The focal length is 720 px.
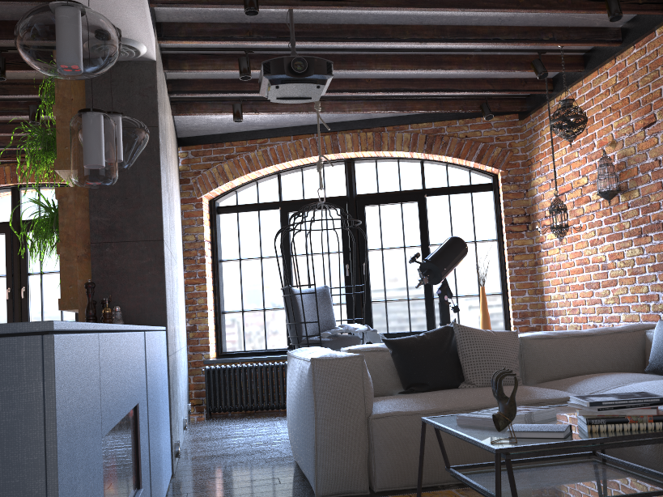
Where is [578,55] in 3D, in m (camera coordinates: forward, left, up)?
(5.51, -1.89, 1.48)

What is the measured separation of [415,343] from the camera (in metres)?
4.01

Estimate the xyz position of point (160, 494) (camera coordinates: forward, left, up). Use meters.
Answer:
(3.21, 0.77, -1.10)

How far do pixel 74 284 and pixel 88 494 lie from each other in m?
2.94

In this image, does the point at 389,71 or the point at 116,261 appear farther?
the point at 389,71

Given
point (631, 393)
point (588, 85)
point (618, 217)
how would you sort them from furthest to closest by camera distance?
1. point (588, 85)
2. point (618, 217)
3. point (631, 393)

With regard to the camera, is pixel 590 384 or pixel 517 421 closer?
pixel 517 421

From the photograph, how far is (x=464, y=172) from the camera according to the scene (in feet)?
146

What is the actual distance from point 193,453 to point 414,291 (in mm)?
40137

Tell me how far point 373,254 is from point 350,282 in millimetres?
37851

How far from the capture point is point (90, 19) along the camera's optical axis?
2493 mm

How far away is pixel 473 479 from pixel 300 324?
2.82 metres

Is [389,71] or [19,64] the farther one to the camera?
[389,71]

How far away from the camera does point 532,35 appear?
4.89 metres

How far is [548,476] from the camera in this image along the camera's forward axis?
260 centimetres

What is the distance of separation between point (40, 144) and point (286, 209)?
123 inches

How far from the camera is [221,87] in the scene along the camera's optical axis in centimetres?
555

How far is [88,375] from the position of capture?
5.03 feet

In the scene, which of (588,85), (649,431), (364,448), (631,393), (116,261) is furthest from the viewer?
(588,85)

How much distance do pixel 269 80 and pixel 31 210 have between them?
41.7m

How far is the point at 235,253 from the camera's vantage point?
44.8 m

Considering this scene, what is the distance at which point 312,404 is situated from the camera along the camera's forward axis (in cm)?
335

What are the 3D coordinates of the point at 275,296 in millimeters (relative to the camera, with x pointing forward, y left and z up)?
(44671, 3472, -3001)
